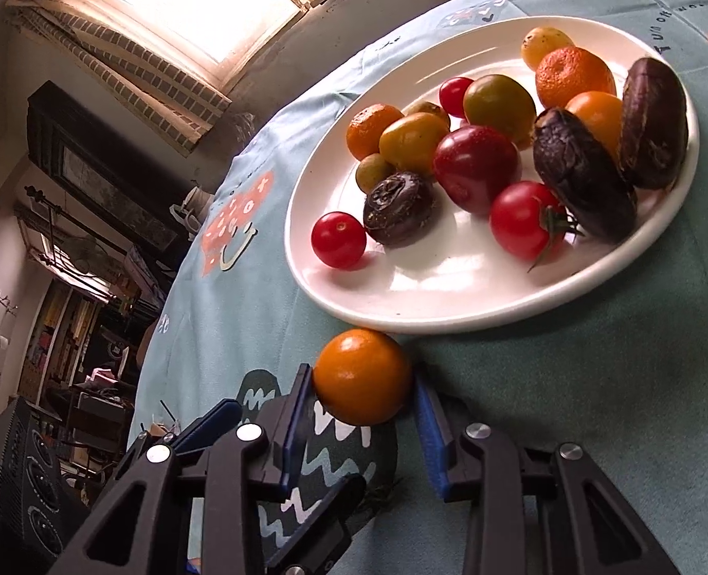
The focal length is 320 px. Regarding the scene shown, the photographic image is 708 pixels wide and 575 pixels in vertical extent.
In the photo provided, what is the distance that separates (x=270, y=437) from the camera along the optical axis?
0.080 metres

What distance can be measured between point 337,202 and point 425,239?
9.0cm

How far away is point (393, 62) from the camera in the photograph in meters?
0.293

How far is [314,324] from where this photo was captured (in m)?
0.196

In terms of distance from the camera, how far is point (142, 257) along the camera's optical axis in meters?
1.630

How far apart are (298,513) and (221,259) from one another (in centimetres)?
29.5

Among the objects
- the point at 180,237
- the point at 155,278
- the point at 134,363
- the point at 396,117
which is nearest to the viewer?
the point at 396,117

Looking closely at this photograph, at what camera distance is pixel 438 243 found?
0.151 meters

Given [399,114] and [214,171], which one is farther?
[214,171]

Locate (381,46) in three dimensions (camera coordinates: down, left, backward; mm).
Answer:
(-392, -40, -403)

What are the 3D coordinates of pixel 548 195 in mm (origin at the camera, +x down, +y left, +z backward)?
(-32, -65, -89)

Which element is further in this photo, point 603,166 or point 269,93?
point 269,93

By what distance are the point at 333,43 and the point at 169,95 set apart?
24.70 inches

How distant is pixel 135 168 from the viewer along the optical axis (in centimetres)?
122.2

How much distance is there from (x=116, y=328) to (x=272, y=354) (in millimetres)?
4287

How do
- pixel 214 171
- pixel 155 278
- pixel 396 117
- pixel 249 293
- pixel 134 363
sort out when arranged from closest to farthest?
pixel 396 117, pixel 249 293, pixel 214 171, pixel 155 278, pixel 134 363

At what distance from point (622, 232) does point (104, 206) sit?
2.050 meters

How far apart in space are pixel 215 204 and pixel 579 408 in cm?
57.8

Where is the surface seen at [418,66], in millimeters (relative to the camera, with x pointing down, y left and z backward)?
(-192, -54, -221)

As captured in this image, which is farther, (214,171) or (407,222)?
(214,171)

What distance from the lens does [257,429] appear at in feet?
0.261

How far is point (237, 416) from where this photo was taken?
0.560 feet

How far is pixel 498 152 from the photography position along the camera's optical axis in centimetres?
10.9
